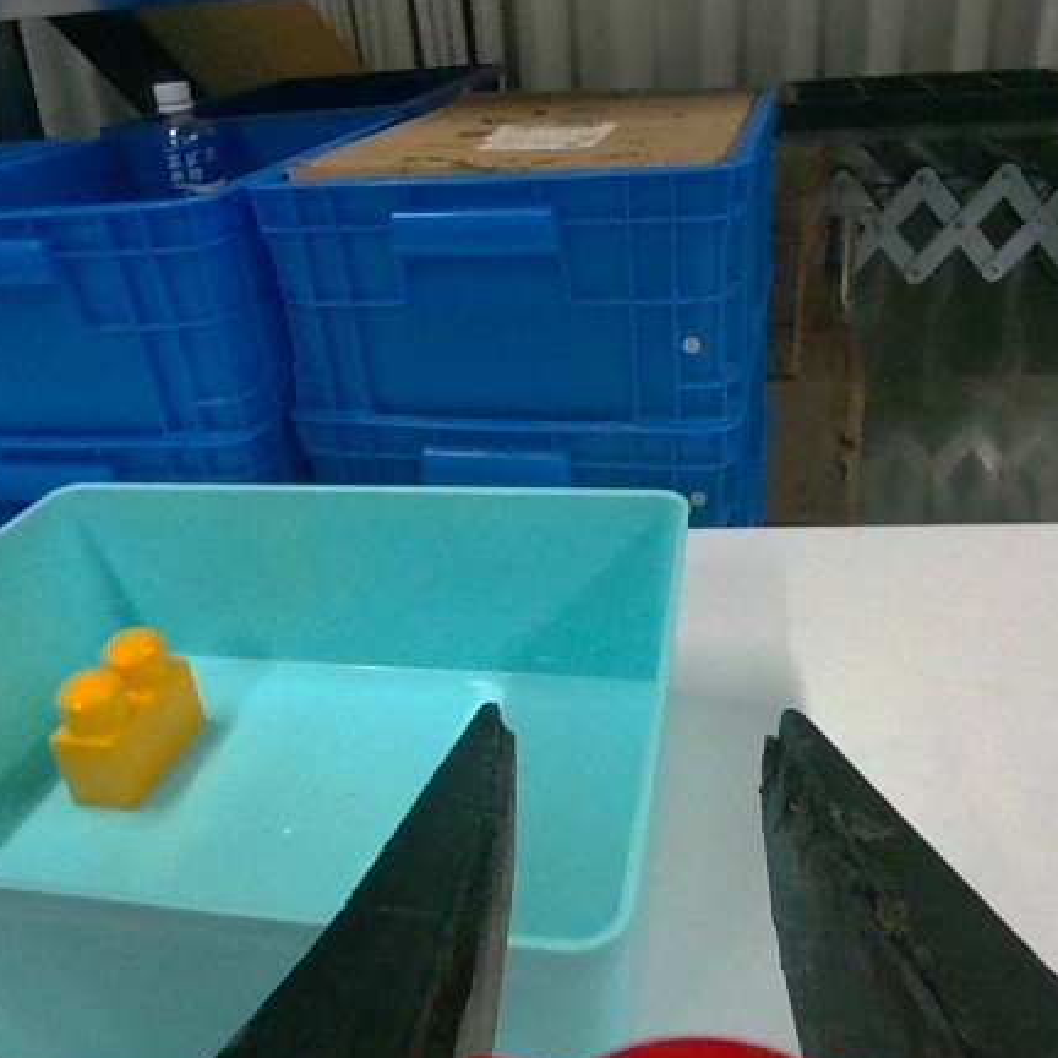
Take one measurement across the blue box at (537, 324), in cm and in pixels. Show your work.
Physical size ~ 15.4 cm
Edges: (515, 175), (552, 420)
Apparent size = sqrt((552 - 515)**2 + (420 - 175)**2) = 248 px
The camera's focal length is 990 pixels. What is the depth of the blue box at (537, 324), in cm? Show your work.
Depth = focal length * physical size / apparent size = 990 * 15.4 / 248 = 61.5 cm
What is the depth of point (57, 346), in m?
0.645
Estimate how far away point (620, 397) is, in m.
0.622
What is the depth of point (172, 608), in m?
0.496
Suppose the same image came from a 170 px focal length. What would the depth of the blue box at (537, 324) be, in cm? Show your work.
Depth = focal length * physical size / apparent size = 170 * 15.4 / 248 = 10.6 cm
